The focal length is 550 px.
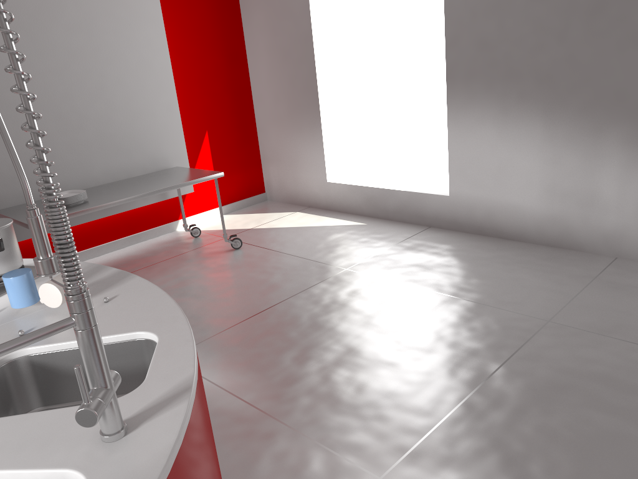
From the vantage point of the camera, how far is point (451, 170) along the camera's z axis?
14.7ft

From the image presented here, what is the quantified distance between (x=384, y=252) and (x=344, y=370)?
167 cm

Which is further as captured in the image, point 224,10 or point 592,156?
point 224,10

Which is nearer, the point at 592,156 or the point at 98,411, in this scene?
the point at 98,411

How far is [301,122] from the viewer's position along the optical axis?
554cm

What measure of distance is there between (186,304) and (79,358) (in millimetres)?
2335

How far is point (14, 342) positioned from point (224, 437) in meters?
1.65

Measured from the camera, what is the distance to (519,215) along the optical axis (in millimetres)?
4189

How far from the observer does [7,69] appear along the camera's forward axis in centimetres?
83

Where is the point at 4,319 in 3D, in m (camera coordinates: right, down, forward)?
(-0.93, 0.24, 1.64)

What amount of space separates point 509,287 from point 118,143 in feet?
10.9

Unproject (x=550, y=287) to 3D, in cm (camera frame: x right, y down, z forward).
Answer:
(145, 30, 346)

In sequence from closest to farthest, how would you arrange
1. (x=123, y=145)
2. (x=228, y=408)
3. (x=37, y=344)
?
(x=37, y=344)
(x=228, y=408)
(x=123, y=145)

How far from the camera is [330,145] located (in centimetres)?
549

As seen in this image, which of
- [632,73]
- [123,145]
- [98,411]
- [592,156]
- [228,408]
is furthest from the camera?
[123,145]

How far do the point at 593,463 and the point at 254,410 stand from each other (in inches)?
55.6

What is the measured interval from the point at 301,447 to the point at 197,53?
4.25 meters

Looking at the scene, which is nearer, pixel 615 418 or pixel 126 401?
pixel 126 401

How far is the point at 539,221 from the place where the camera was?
409 cm

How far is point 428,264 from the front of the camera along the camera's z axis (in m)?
4.00

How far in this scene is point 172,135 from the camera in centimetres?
501

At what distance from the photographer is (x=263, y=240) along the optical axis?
16.2 ft

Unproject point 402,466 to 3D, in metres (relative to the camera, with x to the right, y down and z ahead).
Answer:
(0.32, 0.87, 2.12)
